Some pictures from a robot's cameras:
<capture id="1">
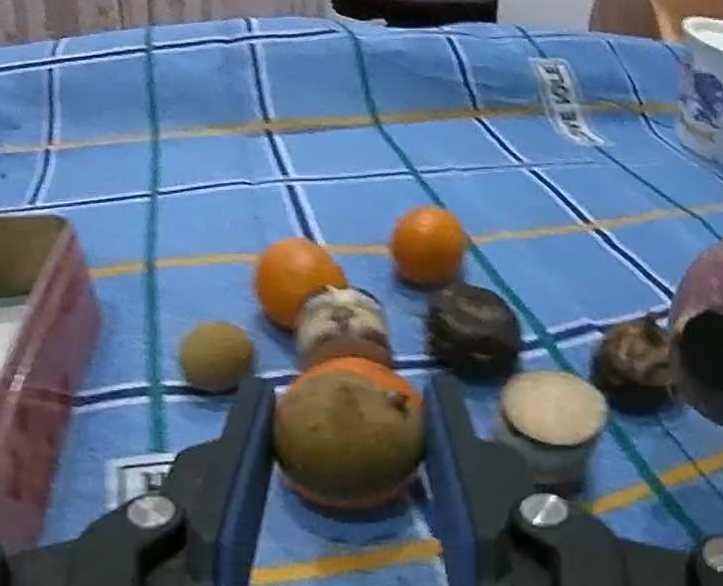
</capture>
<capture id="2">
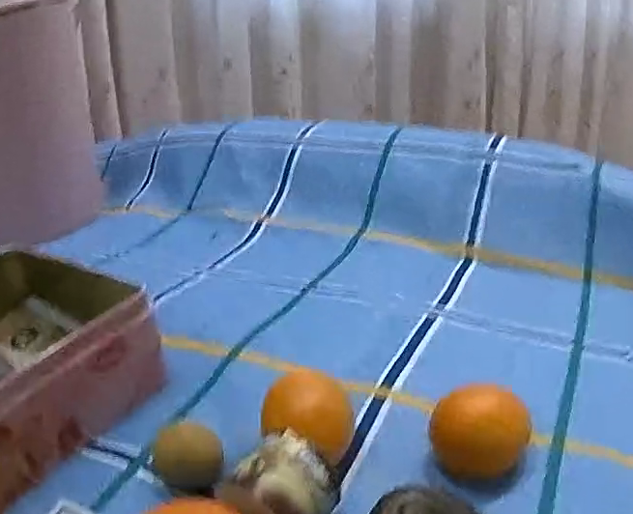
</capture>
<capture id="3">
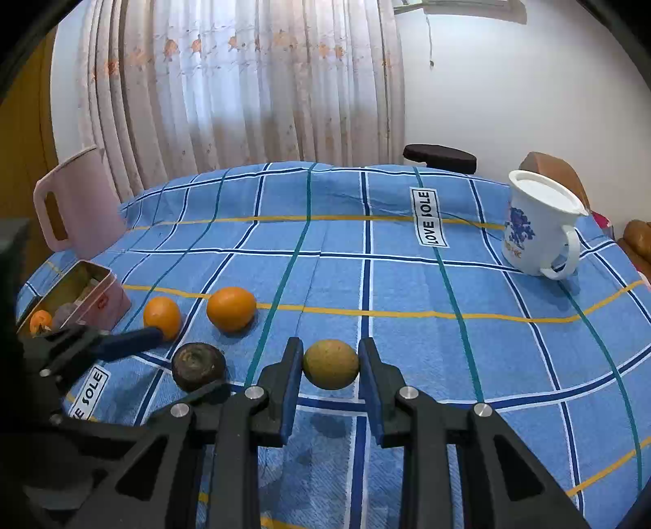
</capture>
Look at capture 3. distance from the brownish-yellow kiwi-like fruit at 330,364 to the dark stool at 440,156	1.922 metres
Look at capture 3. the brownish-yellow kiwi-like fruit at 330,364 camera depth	0.107 metres
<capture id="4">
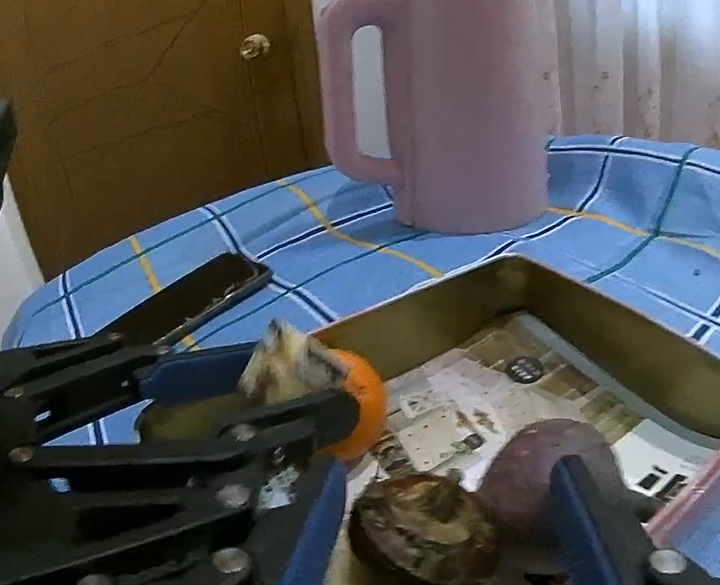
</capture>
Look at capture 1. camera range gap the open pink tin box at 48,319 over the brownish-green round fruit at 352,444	0.078 metres
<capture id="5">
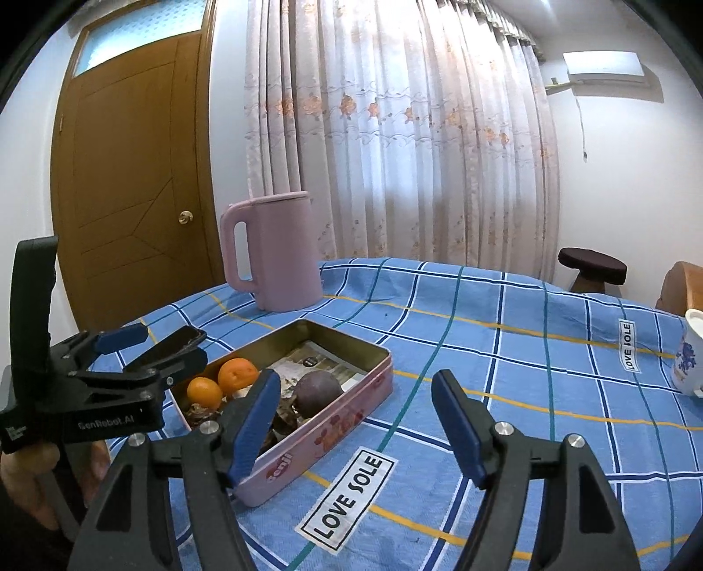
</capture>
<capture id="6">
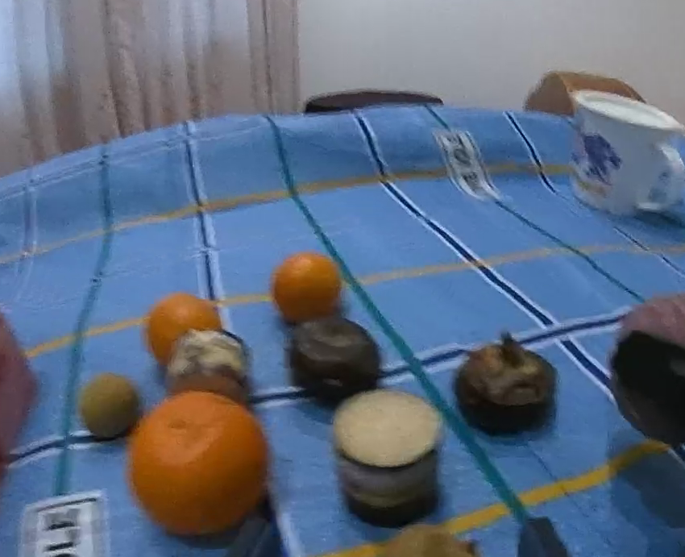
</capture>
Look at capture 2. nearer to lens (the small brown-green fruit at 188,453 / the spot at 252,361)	the small brown-green fruit at 188,453
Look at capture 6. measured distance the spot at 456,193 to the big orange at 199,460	0.335 metres
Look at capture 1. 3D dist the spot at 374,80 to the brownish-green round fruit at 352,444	0.368 metres
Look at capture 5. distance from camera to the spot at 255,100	0.776 metres
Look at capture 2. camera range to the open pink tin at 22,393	0.206 metres
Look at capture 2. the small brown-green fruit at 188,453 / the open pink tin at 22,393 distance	0.072 metres
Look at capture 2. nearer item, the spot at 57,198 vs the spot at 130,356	the spot at 130,356
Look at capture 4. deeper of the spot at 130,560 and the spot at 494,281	the spot at 494,281
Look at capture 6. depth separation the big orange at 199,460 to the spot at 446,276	0.146 metres
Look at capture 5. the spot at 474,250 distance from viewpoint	1.477 metres
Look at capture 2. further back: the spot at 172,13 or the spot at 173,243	the spot at 172,13
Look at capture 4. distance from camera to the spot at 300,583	0.076 metres
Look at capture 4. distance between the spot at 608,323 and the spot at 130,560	0.199 metres
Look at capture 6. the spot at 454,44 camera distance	2.303 metres
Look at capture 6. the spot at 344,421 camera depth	0.144 metres
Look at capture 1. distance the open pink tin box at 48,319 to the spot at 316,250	0.107 metres
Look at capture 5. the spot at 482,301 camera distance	0.401 metres
